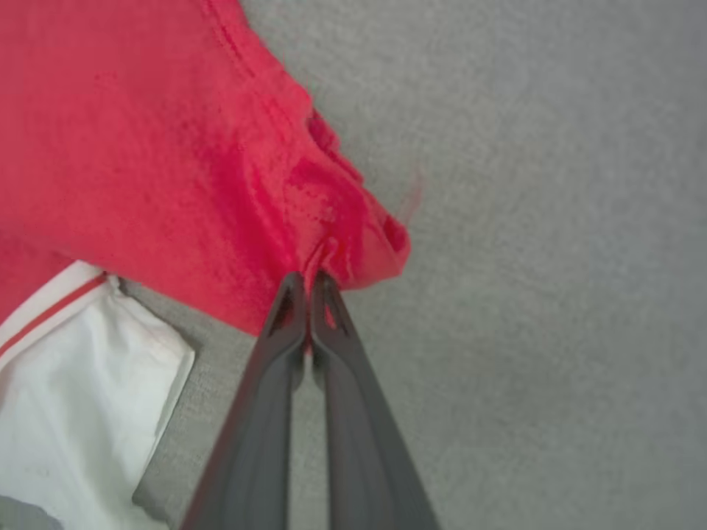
<question>I'm trying to figure out if pixel (55,391) or pixel (605,314) is closer to the camera. Which?</question>
<answer>pixel (55,391)</answer>
<question>For this image, determine the depth of pixel (533,492).</question>
<answer>7.3 inches</answer>
<question>For this image, determine the depth of pixel (234,258).</question>
<answer>5.9 inches</answer>
<question>What is the depth value of pixel (647,358)?</question>
<answer>7.5 inches</answer>
<question>What's the depth of pixel (618,489) in this frame?</question>
<answer>7.5 inches</answer>
<question>What's the depth of pixel (402,203) in this frame?</question>
<answer>6.5 inches</answer>
<question>Estimate the real-world distance between pixel (605,314) and pixel (533,492).</question>
<answer>3.7 inches</answer>
